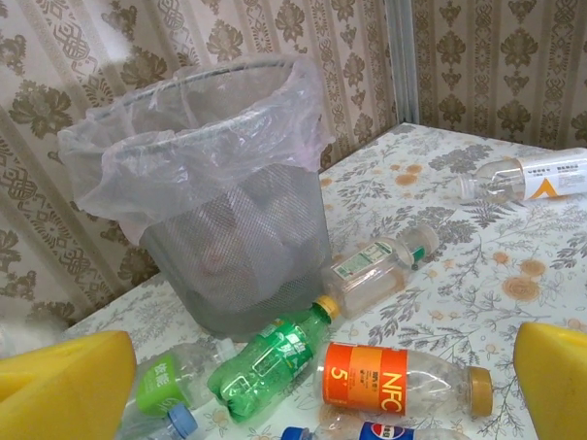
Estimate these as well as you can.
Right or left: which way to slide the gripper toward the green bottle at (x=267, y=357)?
Left
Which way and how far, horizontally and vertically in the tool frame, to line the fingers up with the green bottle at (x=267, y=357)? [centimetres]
Left 5.0 centimetres, then down 23.3 centimetres
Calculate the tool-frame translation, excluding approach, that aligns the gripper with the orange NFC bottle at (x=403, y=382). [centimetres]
Right 7.7 centimetres, then down 21.2 centimetres
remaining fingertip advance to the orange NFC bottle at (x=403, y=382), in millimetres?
162 millimetres
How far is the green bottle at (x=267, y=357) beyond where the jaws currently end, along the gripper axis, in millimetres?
209 millimetres
